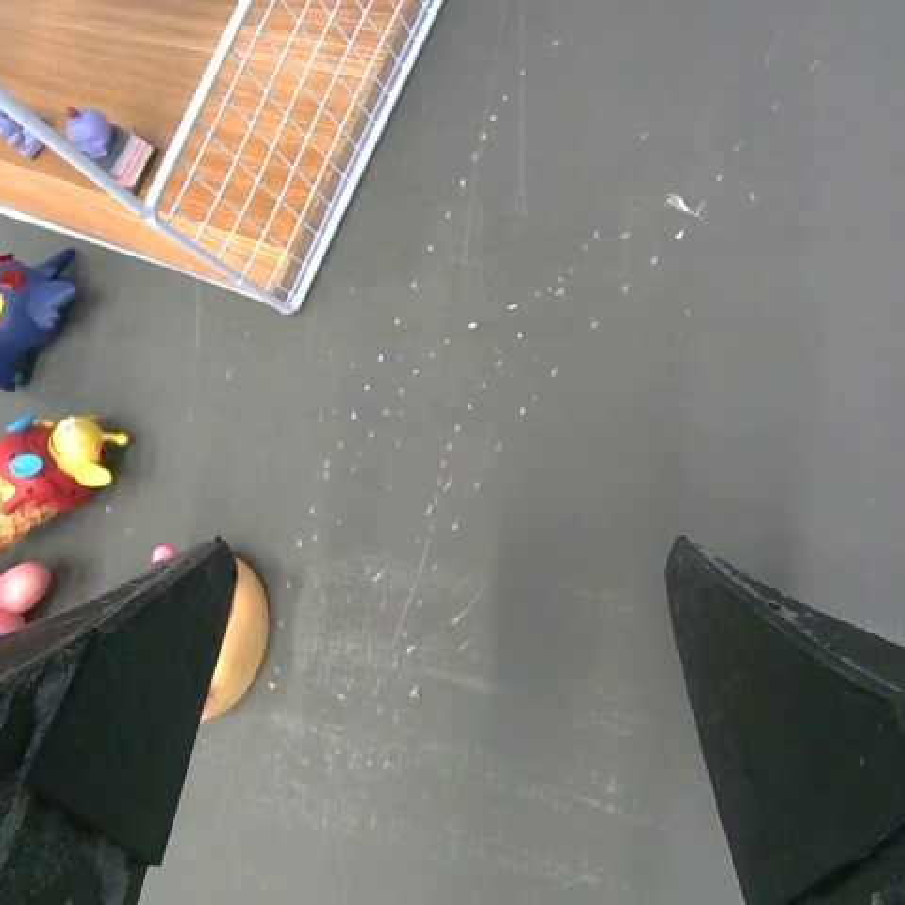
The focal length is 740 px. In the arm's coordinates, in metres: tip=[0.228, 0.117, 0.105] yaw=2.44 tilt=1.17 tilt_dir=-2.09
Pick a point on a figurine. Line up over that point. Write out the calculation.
Figurine: pixel (4, 306)
Spot straight below the gripper: (565, 595)
Error right in the image ≈ -0.234 m
Error up in the image ≈ 0.125 m
Image right, in the arm's axes = (cos(yaw), sin(yaw)) = (cos(2.44), sin(2.44)) = (-0.764, 0.645)
Image up, in the arm's axes = (-sin(yaw), cos(yaw)) = (-0.645, -0.764)
Move = error right × image right + error up × image up = -0.234 × (-0.764, 0.645) + 0.125 × (-0.645, -0.764) = (0.098, -0.246) m
New position = tip + move = (0.228, 0.117) + (0.098, -0.246) = (0.326, -0.129) m
Distance to move = √(0.098² + (-0.246)²) = 0.265 m
Already lined up (within 0.02 m)? 0.265 ≥ 0.02, so no
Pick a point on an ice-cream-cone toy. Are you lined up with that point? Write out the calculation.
Ice-cream-cone toy: pixel (42, 470)
Spot straight below the gripper: (565, 595)
Error right in the image ≈ -0.199 m
Error up in the image ≈ 0.050 m
Image right, in the arm's axes = (cos(yaw), sin(yaw)) = (cos(2.44), sin(2.44)) = (-0.764, 0.645)
Image up, in the arm's axes = (-sin(yaw), cos(yaw)) = (-0.645, -0.764)
Move = error right × image right + error up × image up = -0.199 × (-0.764, 0.645) + 0.050 × (-0.645, -0.764) = (0.120, -0.167) m
New position = tip + move = (0.228, 0.117) + (0.120, -0.167) = (0.348, -0.050) m
Distance to move = √(0.120² + (-0.167)²) = 0.206 m
Lined up (within 0.02 m)? 0.206 ≥ 0.02, so no
